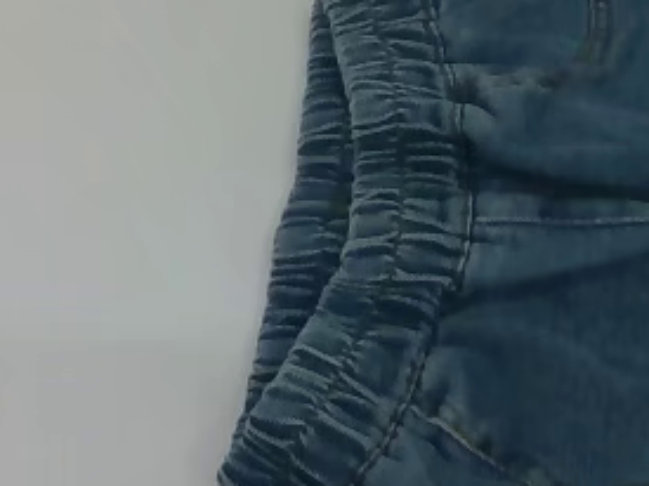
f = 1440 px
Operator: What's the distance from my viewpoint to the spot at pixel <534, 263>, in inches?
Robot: Roughly 20.3 in
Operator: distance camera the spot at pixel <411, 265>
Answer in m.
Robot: Roughly 0.513 m
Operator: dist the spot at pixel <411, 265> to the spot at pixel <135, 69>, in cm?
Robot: Roughly 15.3 cm
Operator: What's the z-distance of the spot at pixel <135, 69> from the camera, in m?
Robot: Roughly 0.590 m
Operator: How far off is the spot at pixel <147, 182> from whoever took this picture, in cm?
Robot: Roughly 55.5 cm
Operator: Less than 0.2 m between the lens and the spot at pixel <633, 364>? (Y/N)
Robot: N
